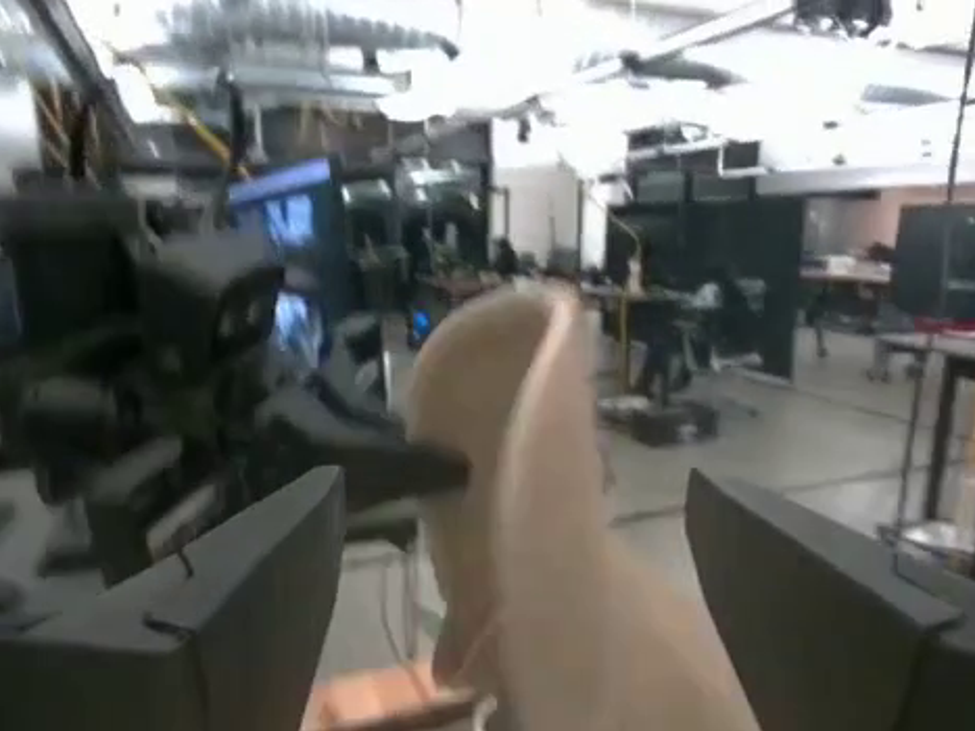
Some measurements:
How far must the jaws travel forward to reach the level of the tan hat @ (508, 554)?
The gripper's remaining advance to be level with the tan hat @ (508, 554) is 59 millimetres.
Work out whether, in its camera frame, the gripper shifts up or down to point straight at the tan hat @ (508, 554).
In the camera picture, the vertical way to aim at the tan hat @ (508, 554) is down.
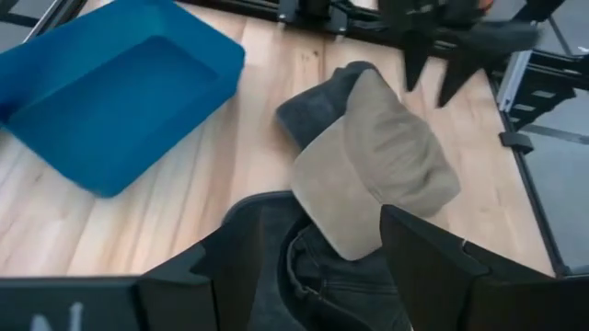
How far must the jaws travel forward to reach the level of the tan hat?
The gripper's remaining advance to be level with the tan hat is 221 millimetres.
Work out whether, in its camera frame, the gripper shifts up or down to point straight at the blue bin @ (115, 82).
In the camera picture, the vertical way to aim at the blue bin is up.
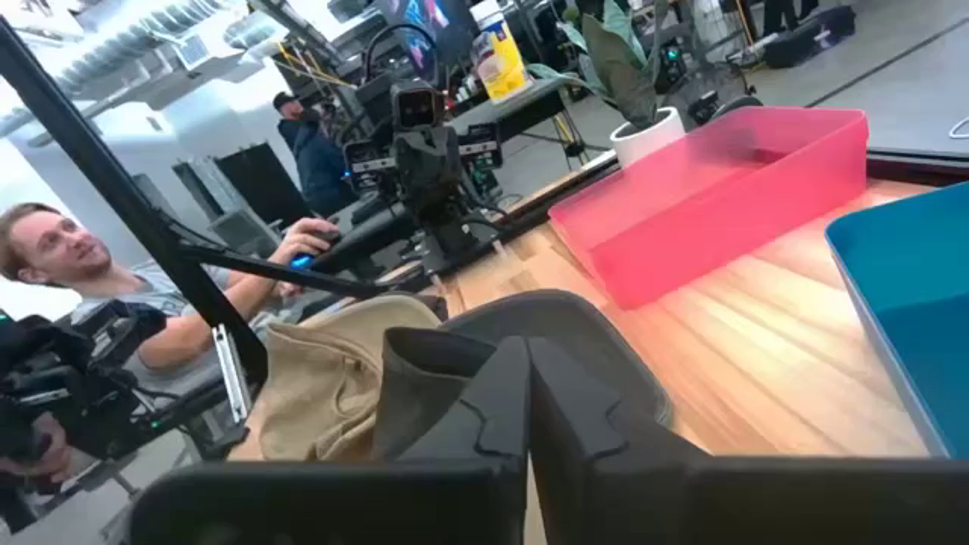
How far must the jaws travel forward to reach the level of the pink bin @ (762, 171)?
The gripper's remaining advance to be level with the pink bin @ (762, 171) is 320 millimetres.
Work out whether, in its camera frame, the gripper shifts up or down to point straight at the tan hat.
In the camera picture, the vertical way to aim at the tan hat is down.
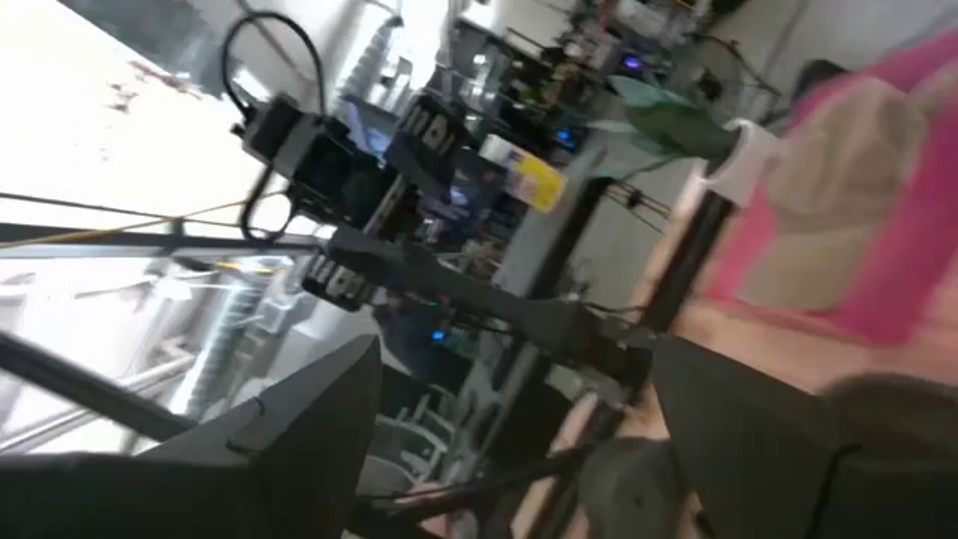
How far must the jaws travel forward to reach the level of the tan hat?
The gripper's remaining advance to be level with the tan hat is 302 millimetres.
